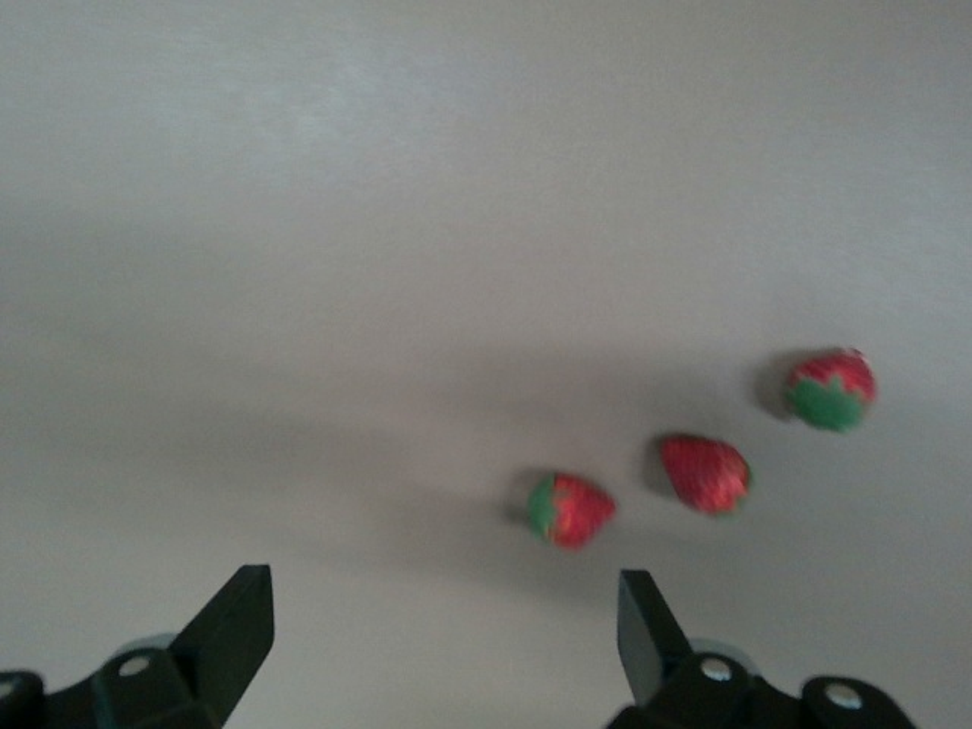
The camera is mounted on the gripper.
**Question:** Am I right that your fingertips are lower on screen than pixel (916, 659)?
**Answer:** no

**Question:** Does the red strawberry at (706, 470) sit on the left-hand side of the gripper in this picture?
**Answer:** no

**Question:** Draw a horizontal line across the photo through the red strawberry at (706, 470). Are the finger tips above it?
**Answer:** no

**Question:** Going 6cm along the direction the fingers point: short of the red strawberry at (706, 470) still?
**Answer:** yes

